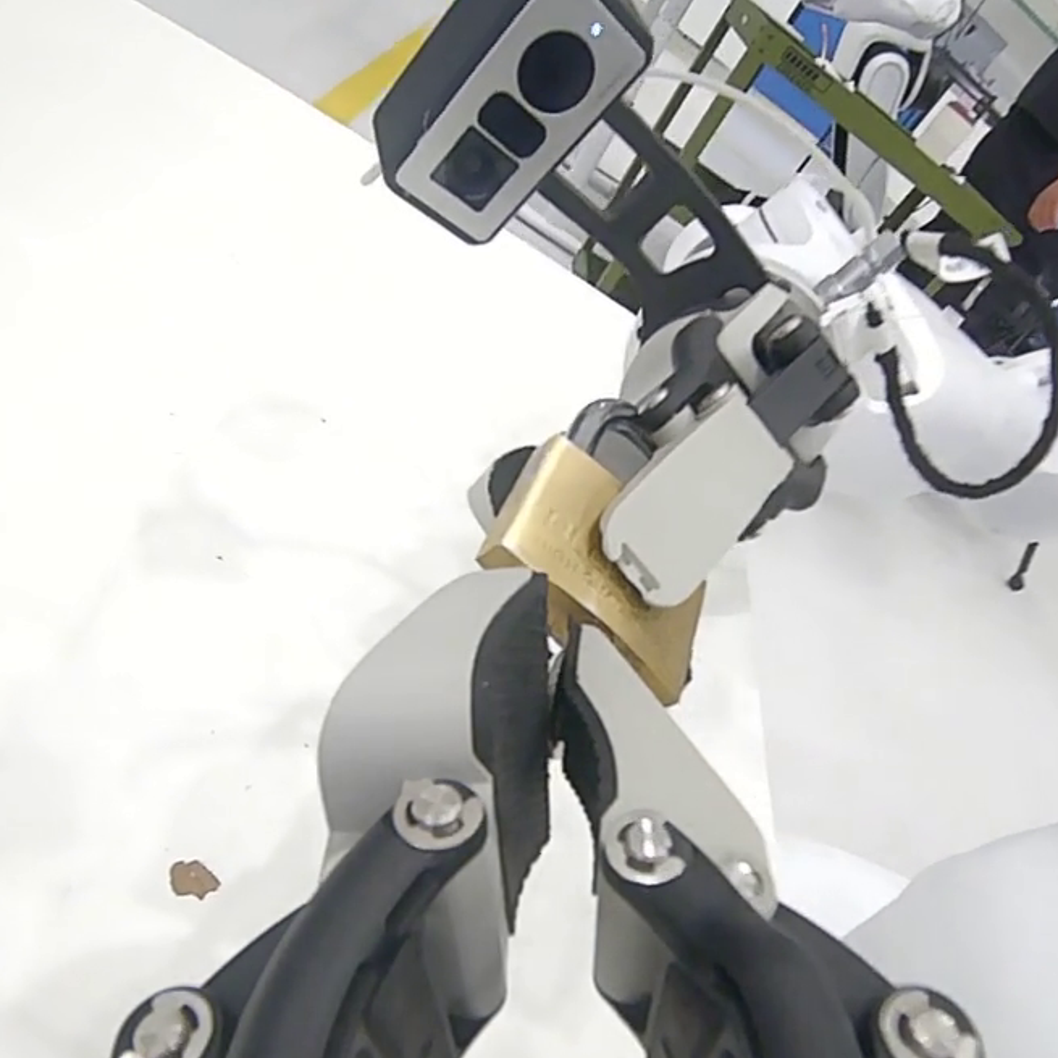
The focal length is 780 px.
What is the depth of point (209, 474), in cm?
32.1
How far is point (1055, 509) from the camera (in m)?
0.500
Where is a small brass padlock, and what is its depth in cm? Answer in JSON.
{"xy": [562, 532], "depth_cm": 13.2}
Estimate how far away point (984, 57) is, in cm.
436.7
